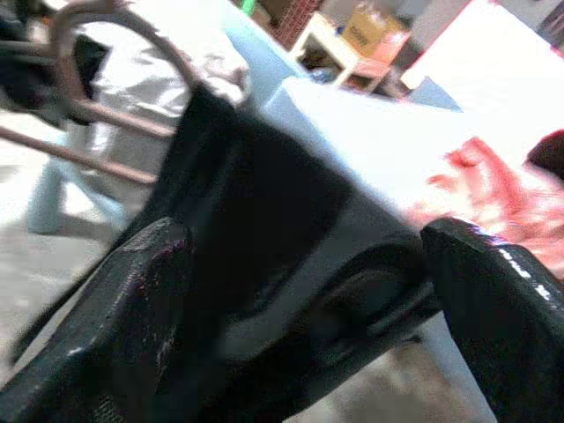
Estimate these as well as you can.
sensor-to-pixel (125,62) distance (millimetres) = 460
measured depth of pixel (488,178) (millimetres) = 431
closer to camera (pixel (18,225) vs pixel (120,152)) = pixel (120,152)
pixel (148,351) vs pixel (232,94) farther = pixel (232,94)
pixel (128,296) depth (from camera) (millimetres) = 63
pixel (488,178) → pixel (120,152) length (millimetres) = 496
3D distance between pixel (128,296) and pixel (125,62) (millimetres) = 479
